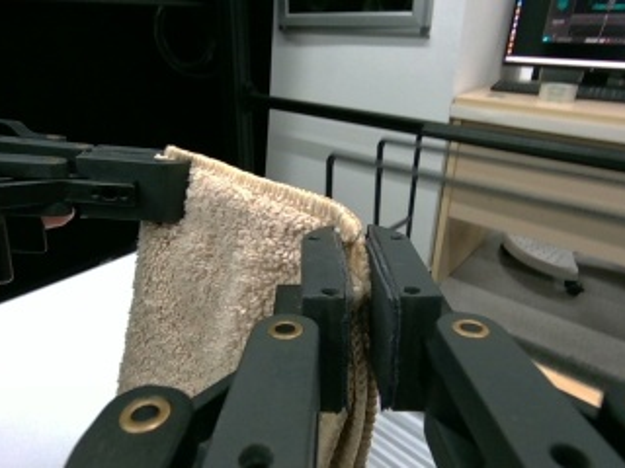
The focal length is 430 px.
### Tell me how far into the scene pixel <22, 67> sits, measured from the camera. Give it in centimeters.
Around 115.5 centimeters.

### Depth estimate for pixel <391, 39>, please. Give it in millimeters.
1402 millimeters.

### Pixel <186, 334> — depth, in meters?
The depth is 0.162 meters.

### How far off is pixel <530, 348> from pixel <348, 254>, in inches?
It comes to 57.9 inches.

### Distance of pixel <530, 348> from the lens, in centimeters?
I'd say 135.7 centimeters.

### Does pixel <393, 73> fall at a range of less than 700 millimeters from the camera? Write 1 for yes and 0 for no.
0

